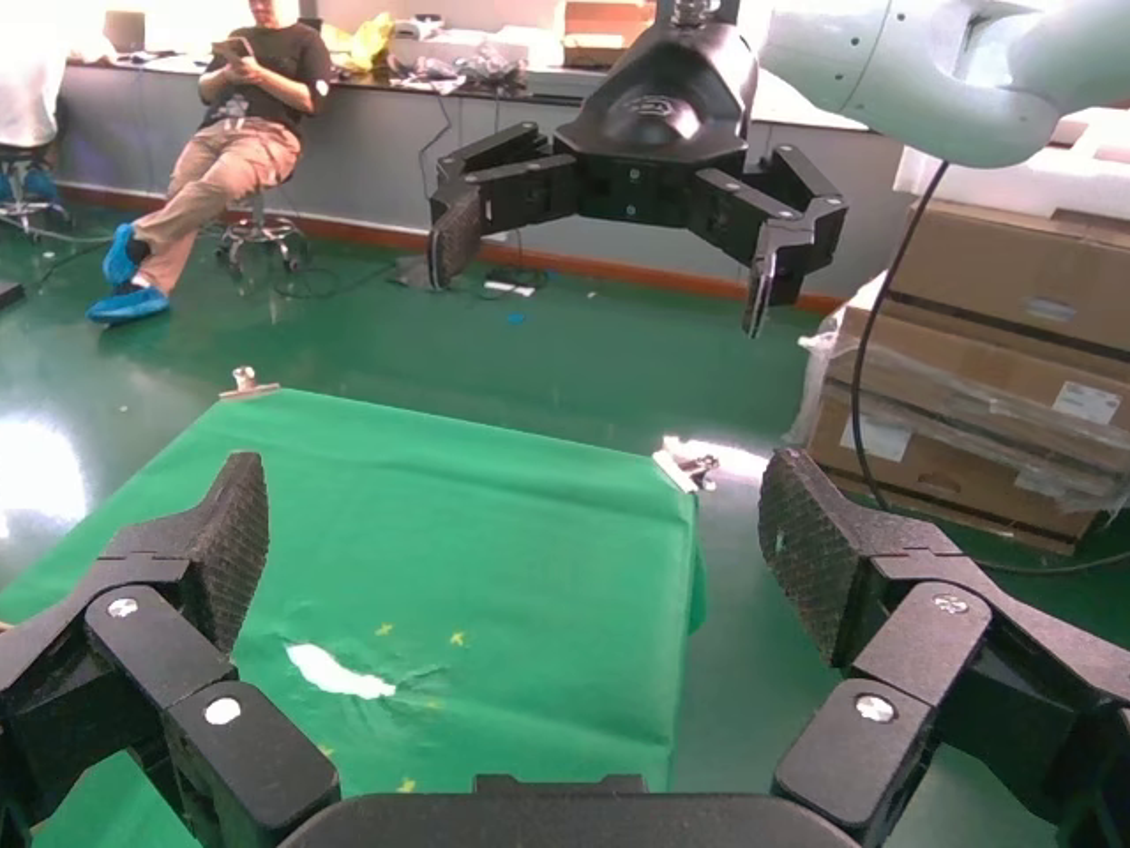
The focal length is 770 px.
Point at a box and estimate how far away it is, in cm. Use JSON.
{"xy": [1081, 292], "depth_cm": 151.2}
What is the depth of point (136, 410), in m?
2.219
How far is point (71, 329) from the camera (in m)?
2.612
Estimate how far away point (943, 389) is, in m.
1.702
